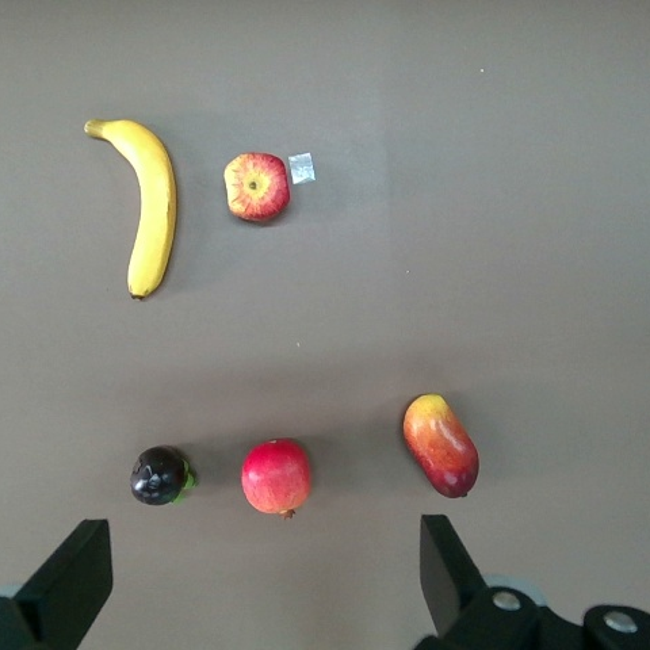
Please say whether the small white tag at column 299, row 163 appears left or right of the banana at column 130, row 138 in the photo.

Right

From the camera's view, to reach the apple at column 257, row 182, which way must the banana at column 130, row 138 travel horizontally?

Right

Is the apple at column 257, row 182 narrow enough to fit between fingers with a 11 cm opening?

Yes

